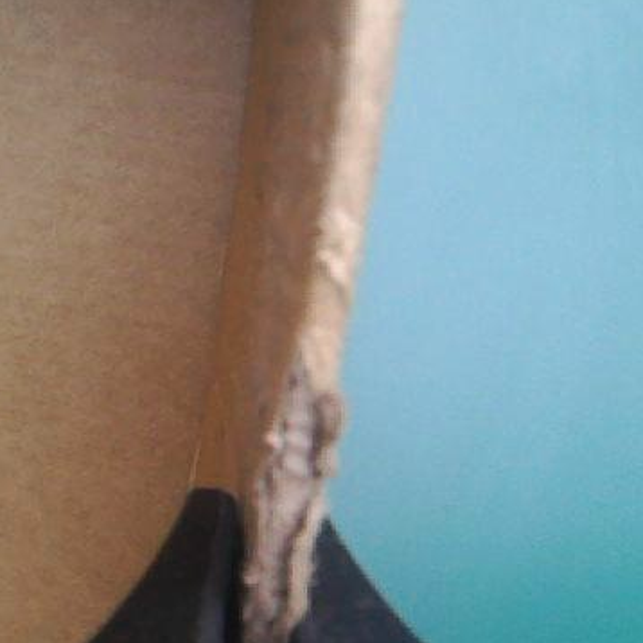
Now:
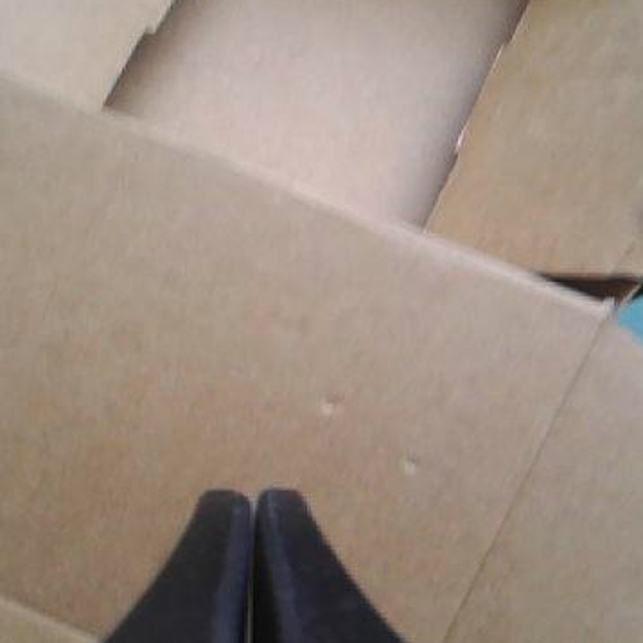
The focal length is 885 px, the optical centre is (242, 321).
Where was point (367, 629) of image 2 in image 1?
on the gripper
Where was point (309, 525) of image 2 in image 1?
on the gripper
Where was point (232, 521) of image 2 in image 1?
on the gripper
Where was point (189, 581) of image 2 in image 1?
on the gripper
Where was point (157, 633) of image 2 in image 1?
on the gripper
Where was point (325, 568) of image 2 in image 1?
on the gripper
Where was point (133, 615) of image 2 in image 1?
on the gripper
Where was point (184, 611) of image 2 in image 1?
on the gripper
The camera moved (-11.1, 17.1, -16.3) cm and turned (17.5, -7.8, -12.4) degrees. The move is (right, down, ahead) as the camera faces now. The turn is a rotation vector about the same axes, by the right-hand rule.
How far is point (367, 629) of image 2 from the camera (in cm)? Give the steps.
Match in image 1: it moves with the camera, so can't triangulate
Depth ≈ 8.4 cm
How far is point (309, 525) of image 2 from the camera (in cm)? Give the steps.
Match in image 1: it moves with the camera, so can't triangulate
Depth ≈ 10.5 cm
